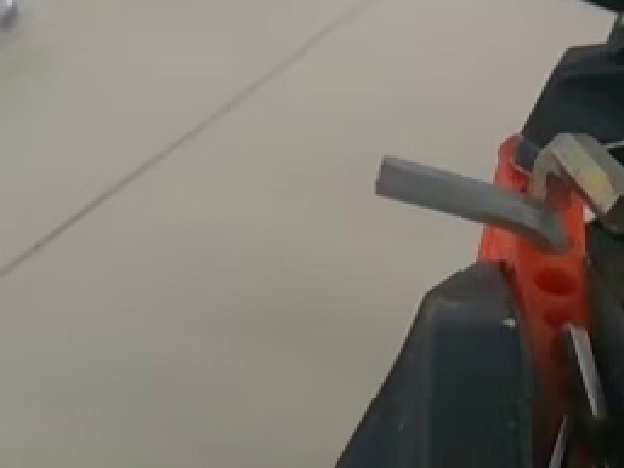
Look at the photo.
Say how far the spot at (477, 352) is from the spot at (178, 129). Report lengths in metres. 0.391 m
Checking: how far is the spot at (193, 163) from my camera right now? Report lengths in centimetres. 42.9 cm
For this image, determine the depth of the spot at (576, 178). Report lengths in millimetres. 92 mm
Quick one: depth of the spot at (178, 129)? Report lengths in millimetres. 451 mm
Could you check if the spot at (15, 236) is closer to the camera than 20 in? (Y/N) Y
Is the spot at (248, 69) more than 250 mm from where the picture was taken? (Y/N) Y
